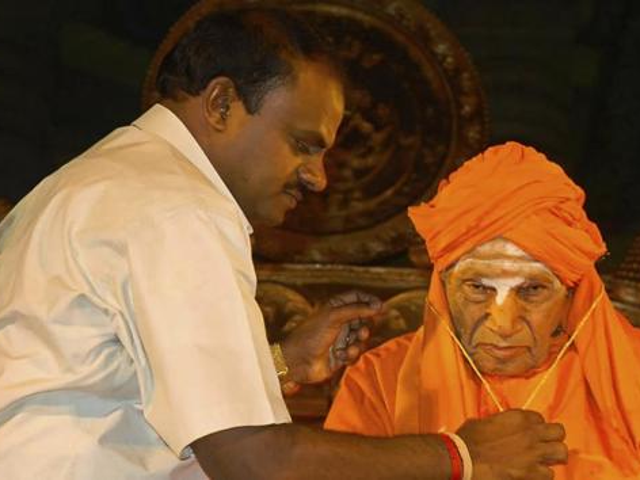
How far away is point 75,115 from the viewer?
9845mm

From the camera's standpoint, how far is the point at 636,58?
9821mm

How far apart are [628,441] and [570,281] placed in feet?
1.34

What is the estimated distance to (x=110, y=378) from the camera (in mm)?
4152

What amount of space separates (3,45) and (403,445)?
5.85m

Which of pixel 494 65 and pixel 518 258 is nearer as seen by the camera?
pixel 518 258

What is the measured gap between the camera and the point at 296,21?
15.1ft

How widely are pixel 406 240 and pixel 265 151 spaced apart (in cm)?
502

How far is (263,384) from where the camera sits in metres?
3.97

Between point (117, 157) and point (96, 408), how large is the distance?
1.22 ft

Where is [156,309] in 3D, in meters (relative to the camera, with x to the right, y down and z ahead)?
(-0.22, 0.09, 3.89)

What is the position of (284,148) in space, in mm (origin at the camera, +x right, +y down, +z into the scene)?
(-57, -145, 4530)

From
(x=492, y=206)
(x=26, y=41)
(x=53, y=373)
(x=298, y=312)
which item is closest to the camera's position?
(x=53, y=373)

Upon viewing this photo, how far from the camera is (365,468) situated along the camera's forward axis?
13.4 ft

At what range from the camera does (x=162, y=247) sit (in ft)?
12.8

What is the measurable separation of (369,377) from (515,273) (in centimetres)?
57

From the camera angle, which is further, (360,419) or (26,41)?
(26,41)

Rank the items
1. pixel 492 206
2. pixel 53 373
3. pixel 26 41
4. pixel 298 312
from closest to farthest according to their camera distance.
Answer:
pixel 53 373
pixel 492 206
pixel 298 312
pixel 26 41

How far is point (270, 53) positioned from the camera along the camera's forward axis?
14.7ft

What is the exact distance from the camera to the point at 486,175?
627cm

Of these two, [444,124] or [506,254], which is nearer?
[506,254]

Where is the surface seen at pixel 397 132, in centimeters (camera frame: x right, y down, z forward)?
(26, -36, 961)

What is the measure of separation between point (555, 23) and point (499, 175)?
11.9 feet
